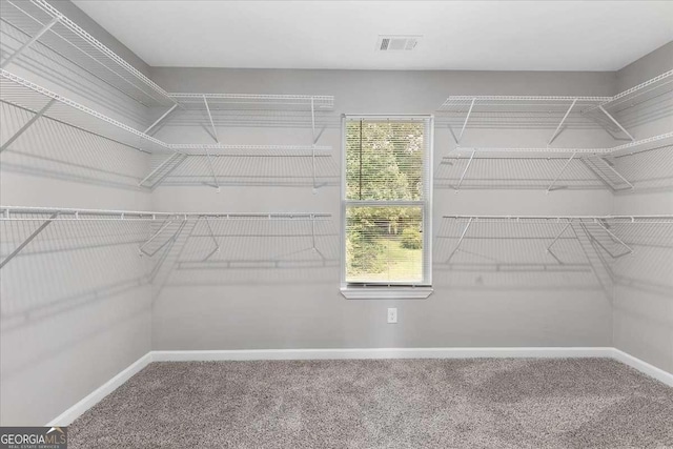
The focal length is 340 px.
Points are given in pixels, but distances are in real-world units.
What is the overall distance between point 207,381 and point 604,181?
330 centimetres

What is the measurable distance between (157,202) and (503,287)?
279 cm

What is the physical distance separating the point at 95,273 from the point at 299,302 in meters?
1.35

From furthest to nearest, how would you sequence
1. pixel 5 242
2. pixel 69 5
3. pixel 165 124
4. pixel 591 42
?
pixel 165 124
pixel 591 42
pixel 69 5
pixel 5 242

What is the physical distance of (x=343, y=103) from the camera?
266 cm

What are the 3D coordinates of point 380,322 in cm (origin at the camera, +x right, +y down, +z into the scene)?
(34, 77, 269)

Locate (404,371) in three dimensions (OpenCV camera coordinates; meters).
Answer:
(0.48, 1.04, 2.43)

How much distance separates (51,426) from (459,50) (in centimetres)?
322

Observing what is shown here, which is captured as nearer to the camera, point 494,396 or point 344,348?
point 494,396

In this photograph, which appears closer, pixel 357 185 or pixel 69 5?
pixel 69 5

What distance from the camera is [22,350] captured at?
60.5 inches

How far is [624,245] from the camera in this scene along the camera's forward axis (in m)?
2.61

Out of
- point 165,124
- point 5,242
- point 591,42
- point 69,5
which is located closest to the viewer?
point 5,242

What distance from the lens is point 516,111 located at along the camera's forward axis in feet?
8.84

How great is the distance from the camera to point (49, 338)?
1.69 m

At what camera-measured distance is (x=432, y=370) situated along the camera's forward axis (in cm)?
245

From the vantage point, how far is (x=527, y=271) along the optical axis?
8.91ft

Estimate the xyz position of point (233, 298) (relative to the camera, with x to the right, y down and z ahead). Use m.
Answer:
(-0.80, 0.57, 2.67)

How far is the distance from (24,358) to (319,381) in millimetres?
1558

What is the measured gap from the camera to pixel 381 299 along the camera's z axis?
269 cm

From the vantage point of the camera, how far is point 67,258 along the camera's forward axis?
1807 mm

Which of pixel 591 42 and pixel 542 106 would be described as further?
pixel 542 106

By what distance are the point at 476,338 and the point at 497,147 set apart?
1.51 meters
